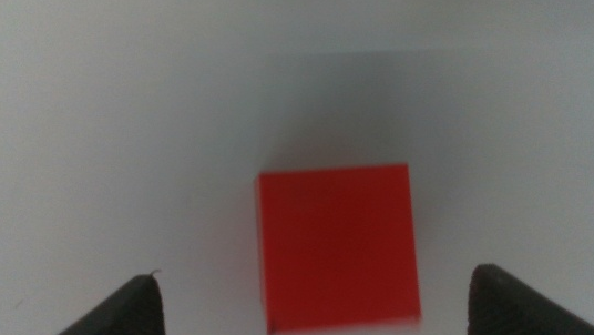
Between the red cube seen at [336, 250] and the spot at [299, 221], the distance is 15mm.
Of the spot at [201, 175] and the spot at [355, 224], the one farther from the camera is the spot at [201, 175].
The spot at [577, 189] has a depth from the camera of 233mm.
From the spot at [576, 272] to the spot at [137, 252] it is 195mm.
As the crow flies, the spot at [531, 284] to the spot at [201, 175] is 153mm.
